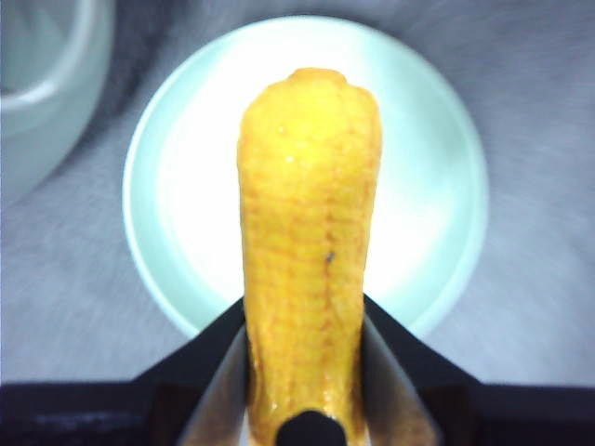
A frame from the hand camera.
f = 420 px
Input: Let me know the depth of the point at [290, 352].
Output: 9.5 cm.
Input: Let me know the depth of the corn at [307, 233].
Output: 9.0 cm.
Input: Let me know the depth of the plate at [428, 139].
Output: 24.3 cm.
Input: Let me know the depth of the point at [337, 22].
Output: 21.7 cm.
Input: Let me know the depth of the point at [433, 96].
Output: 22.6 cm.
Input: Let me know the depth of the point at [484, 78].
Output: 24.9 cm.
